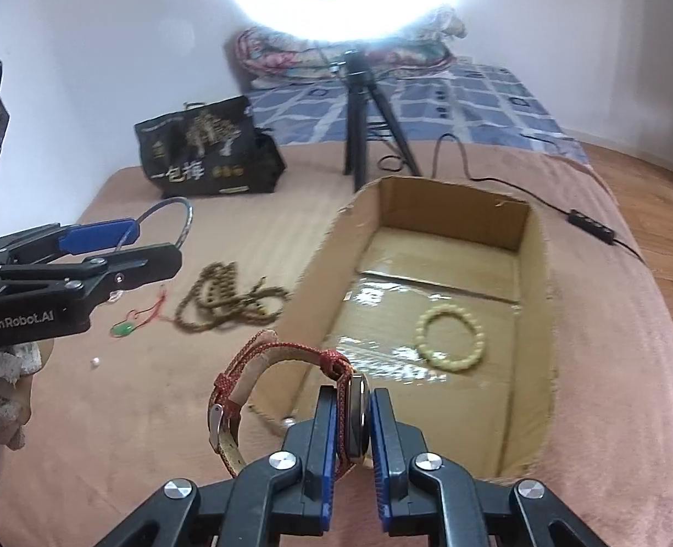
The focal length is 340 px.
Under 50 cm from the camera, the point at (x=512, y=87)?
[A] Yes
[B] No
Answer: [B] No
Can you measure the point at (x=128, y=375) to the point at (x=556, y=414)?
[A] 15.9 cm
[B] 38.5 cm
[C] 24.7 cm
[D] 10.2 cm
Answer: [B] 38.5 cm
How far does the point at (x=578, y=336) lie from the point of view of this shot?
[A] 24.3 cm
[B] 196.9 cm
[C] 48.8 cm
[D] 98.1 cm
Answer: [A] 24.3 cm
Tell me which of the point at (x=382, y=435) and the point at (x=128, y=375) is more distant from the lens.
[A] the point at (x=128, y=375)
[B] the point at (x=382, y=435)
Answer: [A] the point at (x=128, y=375)
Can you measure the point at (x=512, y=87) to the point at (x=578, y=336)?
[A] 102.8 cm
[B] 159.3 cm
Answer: [A] 102.8 cm
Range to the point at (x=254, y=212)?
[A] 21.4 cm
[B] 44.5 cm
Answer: [B] 44.5 cm
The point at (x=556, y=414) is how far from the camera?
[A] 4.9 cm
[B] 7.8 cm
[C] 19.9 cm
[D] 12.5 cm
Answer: [C] 19.9 cm
